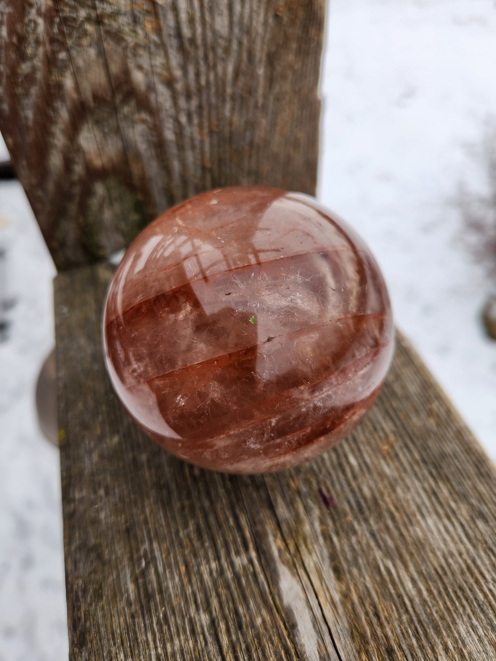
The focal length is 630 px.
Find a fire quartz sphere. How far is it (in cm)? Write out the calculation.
Location: (248, 329)
Opposite edges: (109, 373), (385, 287)
Apparent size = sqrt((385 - 109)^2 + (373 - 287)^2) = 289 px
Physical size: about 7.4 cm
Distance from the camera = focal length * physical size / apparent size = 630 * 7.4 / 289 = 16.1 cm
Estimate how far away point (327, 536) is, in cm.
19.3
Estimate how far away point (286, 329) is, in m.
0.15
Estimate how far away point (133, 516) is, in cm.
19.6
